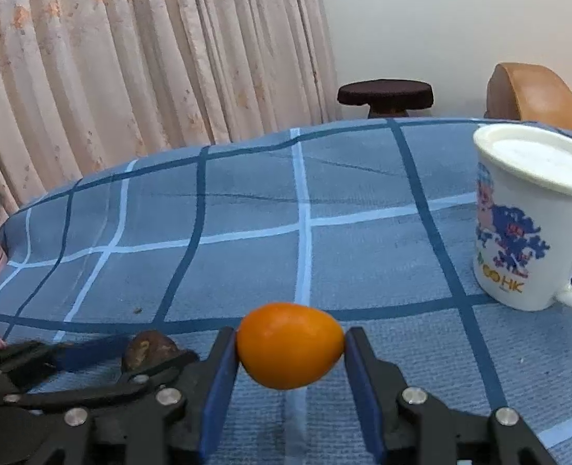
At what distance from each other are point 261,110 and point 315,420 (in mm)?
1837

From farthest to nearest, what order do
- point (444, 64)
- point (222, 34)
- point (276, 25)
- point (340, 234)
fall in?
point (444, 64), point (276, 25), point (222, 34), point (340, 234)

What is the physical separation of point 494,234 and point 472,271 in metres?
0.053

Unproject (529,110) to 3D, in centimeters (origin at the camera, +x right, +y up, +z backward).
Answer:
(82.3, 43.7, -79.6)

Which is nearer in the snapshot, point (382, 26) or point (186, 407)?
point (186, 407)

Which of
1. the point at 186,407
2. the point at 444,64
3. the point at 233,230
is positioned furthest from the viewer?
the point at 444,64

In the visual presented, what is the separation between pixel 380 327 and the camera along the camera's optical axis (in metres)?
0.175

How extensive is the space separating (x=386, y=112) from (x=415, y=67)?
623 mm

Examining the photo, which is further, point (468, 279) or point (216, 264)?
point (216, 264)

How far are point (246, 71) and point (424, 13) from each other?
4.504ft

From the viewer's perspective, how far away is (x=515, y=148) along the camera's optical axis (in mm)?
143

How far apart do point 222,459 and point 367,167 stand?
26.1cm

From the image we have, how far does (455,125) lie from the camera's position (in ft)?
0.955

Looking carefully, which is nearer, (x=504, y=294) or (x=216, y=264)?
(x=504, y=294)

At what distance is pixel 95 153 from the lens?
3.448 ft

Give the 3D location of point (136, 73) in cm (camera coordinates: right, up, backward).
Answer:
(-61.7, 67.4, -110.5)

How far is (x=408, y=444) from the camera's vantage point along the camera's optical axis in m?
0.059

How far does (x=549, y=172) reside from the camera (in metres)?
0.117

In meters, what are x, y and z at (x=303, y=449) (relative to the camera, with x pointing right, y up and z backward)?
(0.008, -0.098, -0.120)

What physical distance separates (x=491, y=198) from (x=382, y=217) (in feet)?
0.381

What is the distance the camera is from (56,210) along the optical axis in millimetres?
368

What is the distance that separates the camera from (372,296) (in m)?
0.197

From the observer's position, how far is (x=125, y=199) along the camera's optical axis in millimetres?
346
